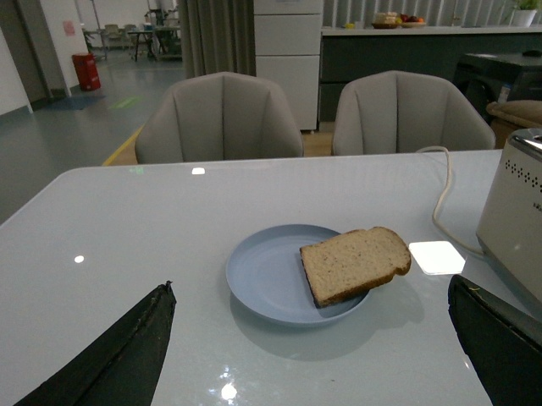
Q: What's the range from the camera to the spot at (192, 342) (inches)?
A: 15.1 inches.
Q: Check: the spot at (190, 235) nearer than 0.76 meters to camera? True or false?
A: True.
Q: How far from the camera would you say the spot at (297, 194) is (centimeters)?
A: 68.7 centimeters.
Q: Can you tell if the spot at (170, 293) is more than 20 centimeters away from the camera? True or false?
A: False.
